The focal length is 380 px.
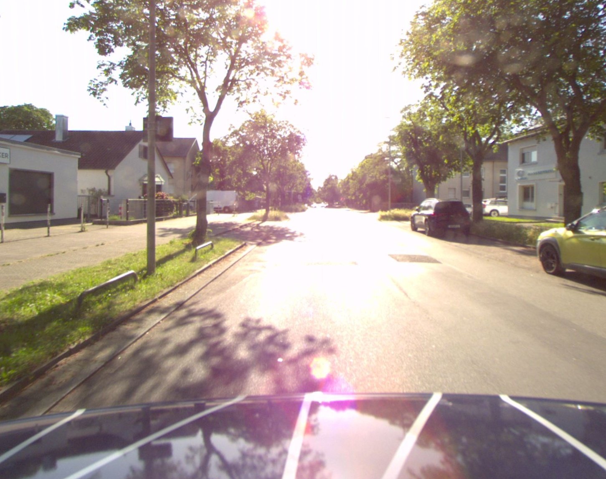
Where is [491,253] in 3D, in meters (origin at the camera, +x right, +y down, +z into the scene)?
(5.99, 0.42, 12.11)

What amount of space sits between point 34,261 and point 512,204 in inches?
1204

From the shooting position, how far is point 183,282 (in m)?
7.27

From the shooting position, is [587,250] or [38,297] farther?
[587,250]

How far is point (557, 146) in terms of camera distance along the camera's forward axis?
1087 cm

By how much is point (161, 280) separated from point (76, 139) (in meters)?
24.5

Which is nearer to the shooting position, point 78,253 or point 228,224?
point 78,253

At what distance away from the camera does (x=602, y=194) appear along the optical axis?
68.2 feet

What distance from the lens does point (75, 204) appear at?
1907 cm

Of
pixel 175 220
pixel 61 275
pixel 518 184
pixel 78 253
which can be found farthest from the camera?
pixel 518 184

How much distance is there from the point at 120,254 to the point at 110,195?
13745 mm

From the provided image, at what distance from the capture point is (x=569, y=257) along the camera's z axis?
764cm

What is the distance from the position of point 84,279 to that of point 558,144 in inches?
495

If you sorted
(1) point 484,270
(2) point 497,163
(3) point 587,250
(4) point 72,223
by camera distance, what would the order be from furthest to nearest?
(2) point 497,163 → (4) point 72,223 → (1) point 484,270 → (3) point 587,250

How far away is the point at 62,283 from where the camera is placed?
23.1ft

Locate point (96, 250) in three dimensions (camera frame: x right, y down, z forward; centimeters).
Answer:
(-607, 28, 1131)

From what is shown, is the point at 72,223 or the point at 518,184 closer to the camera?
the point at 72,223

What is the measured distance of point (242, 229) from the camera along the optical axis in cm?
2073

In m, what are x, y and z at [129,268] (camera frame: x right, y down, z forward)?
(-3.79, 0.59, 8.41)

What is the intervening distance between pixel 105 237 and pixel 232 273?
8032 mm

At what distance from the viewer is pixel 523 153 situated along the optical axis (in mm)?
27950

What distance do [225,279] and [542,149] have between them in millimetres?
25848

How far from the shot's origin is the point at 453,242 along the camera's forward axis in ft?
50.1
